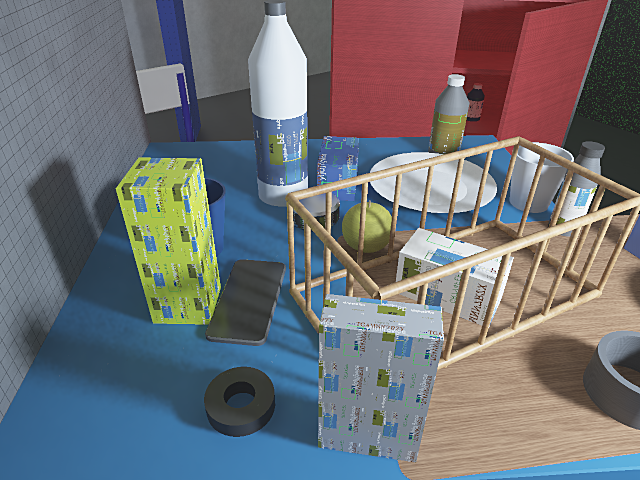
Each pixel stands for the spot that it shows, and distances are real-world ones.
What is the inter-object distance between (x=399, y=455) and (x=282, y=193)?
47.5 cm

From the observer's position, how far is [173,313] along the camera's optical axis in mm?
581

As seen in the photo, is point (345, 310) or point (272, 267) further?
point (272, 267)

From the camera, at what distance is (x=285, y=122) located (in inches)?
28.85

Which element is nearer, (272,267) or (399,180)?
(399,180)

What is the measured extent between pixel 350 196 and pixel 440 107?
0.267 m

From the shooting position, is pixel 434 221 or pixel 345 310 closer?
pixel 345 310

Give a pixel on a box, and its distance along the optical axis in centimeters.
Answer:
[445,289], 59.3 centimeters

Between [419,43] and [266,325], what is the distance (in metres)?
1.285

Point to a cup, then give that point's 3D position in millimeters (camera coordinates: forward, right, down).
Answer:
(545,182), at (763, 360, -92)

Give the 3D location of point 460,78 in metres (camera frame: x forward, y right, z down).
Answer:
(0.893, 0.262, -0.302)

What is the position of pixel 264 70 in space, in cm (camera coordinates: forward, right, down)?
(68.9, -8.0, -24.4)

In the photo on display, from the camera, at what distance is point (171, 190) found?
0.481m

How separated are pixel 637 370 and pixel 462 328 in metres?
0.192

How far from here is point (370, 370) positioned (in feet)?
1.257

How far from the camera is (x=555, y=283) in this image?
22.05 inches

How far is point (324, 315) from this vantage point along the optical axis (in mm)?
370

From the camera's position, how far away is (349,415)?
1.384 ft

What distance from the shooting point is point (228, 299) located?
61.7 centimetres
